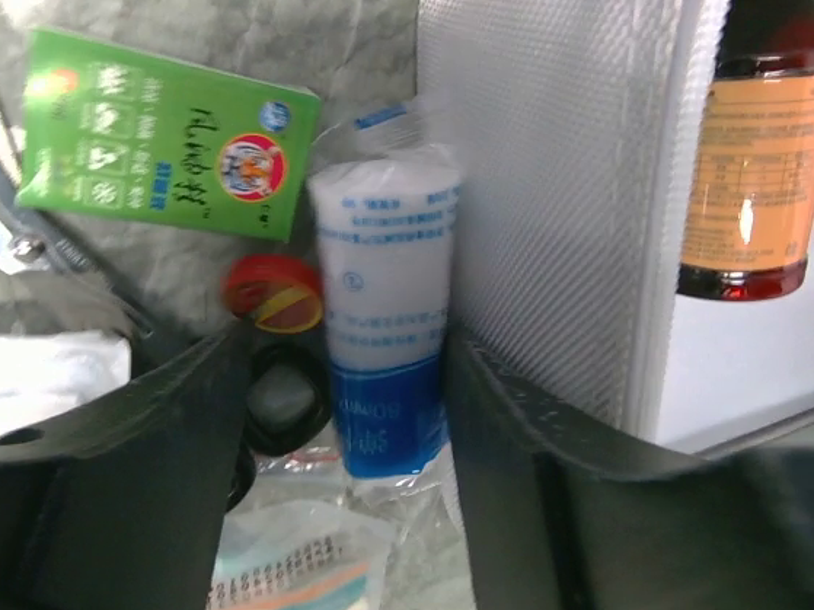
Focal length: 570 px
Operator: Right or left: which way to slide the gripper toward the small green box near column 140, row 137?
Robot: left
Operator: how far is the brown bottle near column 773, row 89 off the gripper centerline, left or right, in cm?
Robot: 9.9 cm right
